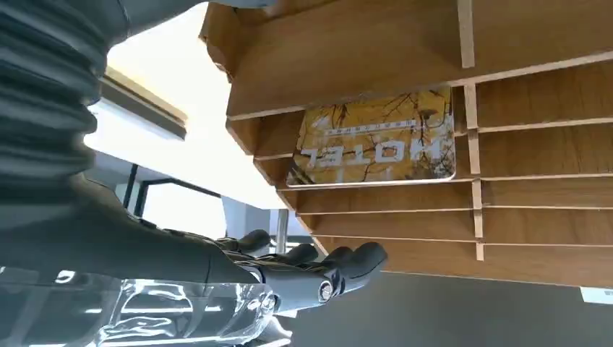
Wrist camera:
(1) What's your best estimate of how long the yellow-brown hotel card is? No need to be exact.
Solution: Roughly 2 inches.
